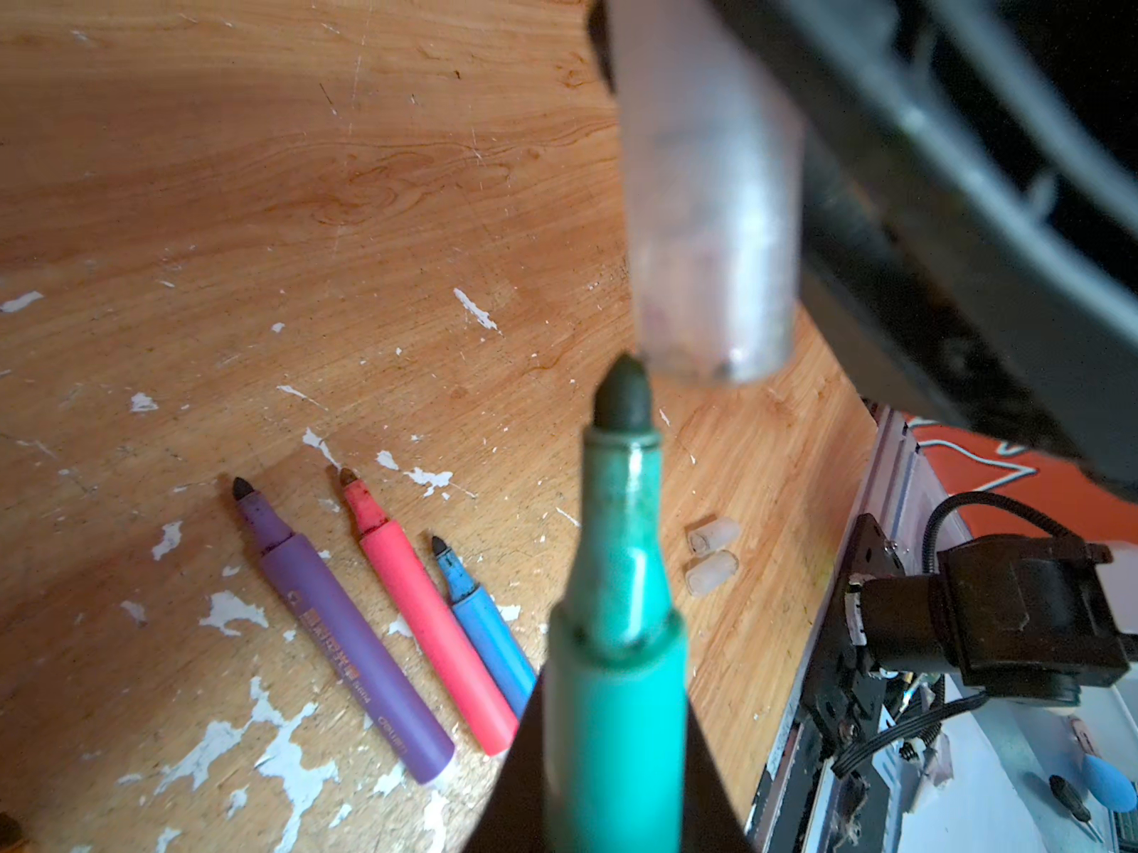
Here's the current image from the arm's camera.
Question: Suppose the purple pen at pixel column 308, row 588 gets bumped rightward in the photo. Does that move it toward the centre?
Answer: Yes.

Question: If the wrist turned the camera away from the purple pen at pixel column 308, row 588, would it be turning left or right?
Answer: Right.

